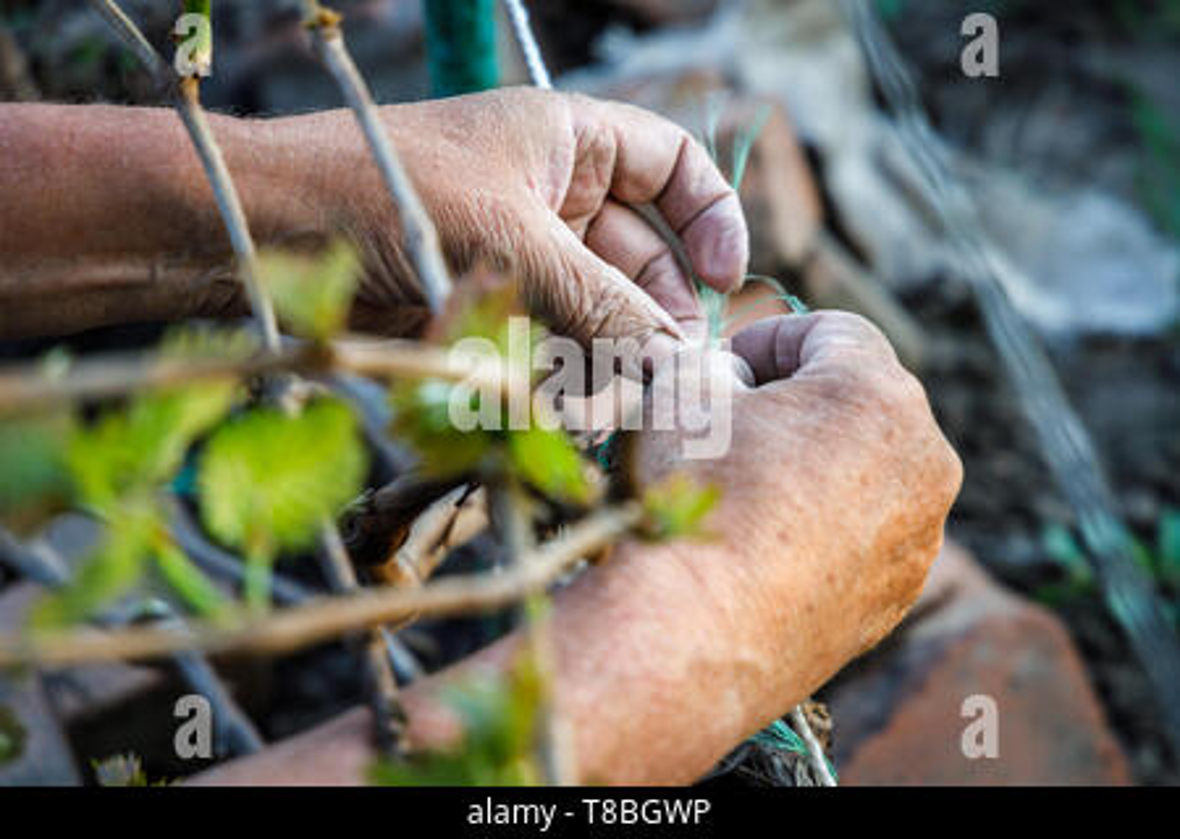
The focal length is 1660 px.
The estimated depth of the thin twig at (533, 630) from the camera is 44.3 centimetres.
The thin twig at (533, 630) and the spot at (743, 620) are 14.3 centimetres apart.
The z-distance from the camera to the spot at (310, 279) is 42.1 centimetres.
